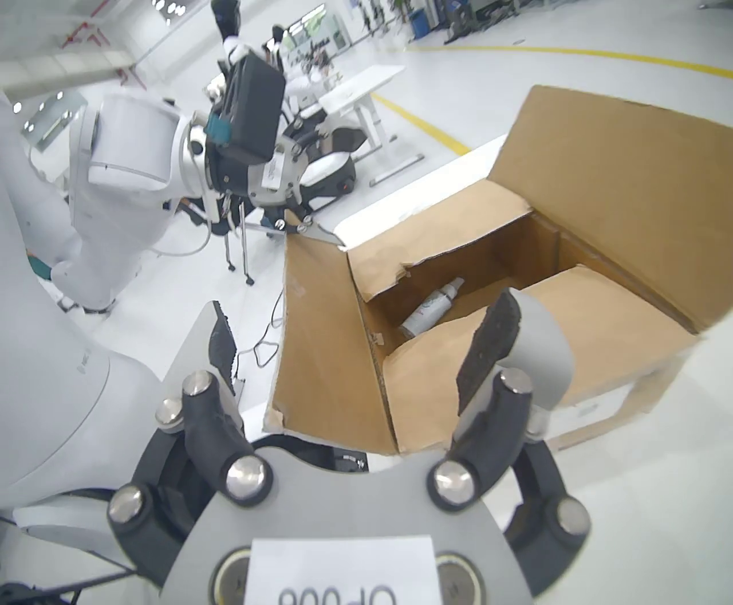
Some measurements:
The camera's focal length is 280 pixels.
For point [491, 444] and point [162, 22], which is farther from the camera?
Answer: point [162, 22]
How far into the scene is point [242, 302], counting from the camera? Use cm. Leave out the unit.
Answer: 204
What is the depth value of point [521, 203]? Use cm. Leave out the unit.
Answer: 32
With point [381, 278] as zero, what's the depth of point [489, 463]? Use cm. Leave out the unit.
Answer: -30
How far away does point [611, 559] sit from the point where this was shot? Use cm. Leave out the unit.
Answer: 22
